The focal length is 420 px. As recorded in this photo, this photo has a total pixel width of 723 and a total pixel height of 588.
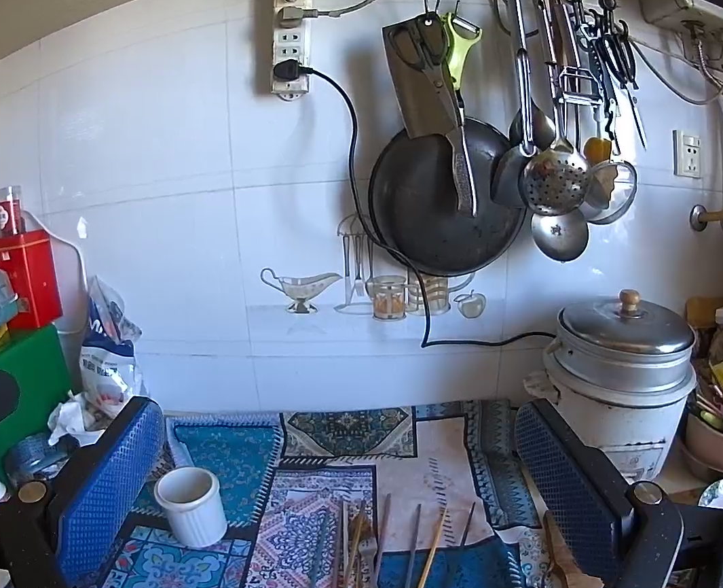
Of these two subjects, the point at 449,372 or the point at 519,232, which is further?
the point at 449,372

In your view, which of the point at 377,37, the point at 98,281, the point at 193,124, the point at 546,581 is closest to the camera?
the point at 546,581

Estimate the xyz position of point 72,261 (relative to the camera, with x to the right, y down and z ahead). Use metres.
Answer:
(-0.568, -0.062, 0.681)

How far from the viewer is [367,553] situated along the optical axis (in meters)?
0.481

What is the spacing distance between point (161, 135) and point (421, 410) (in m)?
0.663

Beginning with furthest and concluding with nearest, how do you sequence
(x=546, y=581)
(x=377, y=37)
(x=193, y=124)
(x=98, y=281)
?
(x=98, y=281) > (x=193, y=124) > (x=377, y=37) > (x=546, y=581)

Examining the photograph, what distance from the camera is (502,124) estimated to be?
593 mm

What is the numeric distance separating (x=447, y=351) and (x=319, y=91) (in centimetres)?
47.6

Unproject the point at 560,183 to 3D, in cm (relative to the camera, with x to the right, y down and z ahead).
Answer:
(28.7, -15.5, 53.8)

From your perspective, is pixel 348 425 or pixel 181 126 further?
pixel 348 425

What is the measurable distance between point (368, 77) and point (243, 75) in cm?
20.1

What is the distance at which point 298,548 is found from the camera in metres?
0.499

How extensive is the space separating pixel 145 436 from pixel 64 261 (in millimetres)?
796

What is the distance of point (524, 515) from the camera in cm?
53.1

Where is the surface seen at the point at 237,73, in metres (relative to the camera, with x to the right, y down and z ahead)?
(-0.194, -0.353, 0.585)

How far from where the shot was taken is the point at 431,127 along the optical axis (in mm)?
527

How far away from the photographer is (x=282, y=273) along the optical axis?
0.678 m

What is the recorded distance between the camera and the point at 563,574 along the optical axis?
39.9 centimetres

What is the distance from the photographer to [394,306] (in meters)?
0.687

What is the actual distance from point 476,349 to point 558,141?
1.216ft

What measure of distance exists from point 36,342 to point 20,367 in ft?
0.216

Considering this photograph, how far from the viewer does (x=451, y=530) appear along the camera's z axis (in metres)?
0.521

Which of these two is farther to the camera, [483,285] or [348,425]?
[348,425]
